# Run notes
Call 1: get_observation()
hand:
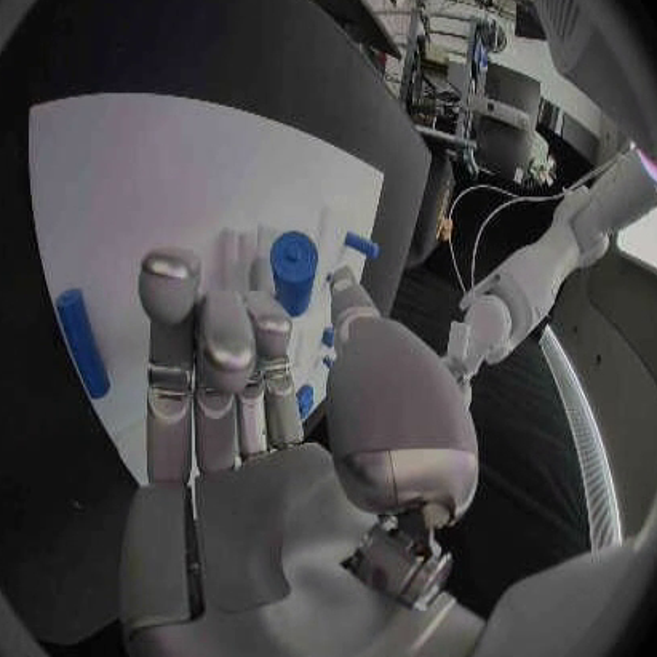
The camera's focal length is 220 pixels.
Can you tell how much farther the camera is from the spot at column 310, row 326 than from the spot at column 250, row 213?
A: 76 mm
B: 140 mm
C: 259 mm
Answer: B
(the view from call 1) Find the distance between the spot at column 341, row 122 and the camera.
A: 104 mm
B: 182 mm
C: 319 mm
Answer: B
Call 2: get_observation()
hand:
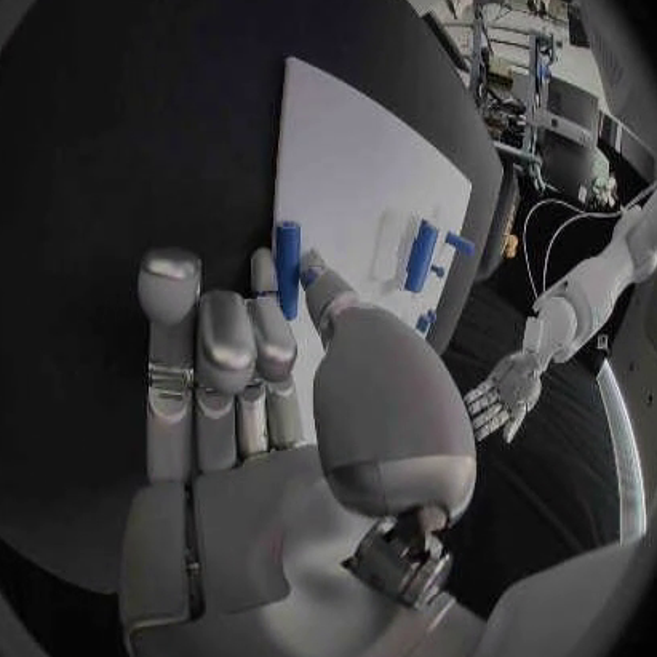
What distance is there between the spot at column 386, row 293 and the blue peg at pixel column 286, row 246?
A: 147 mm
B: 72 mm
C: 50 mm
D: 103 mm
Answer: A
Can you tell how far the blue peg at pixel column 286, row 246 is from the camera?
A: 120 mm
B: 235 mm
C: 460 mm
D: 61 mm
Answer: A
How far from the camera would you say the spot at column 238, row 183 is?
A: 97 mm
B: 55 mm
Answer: A
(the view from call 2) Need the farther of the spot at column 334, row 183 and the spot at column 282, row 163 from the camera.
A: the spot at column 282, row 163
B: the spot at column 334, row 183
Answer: B
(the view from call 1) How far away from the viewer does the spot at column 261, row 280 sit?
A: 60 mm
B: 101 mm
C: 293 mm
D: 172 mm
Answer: D
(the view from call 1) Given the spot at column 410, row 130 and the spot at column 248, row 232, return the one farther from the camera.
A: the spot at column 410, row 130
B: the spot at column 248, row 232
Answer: A
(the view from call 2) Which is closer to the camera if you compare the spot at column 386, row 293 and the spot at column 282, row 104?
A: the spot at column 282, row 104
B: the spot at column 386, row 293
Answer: A
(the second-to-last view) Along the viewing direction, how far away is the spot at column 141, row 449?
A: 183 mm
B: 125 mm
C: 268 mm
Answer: B
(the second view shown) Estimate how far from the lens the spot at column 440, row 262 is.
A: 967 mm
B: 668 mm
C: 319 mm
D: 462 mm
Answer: C
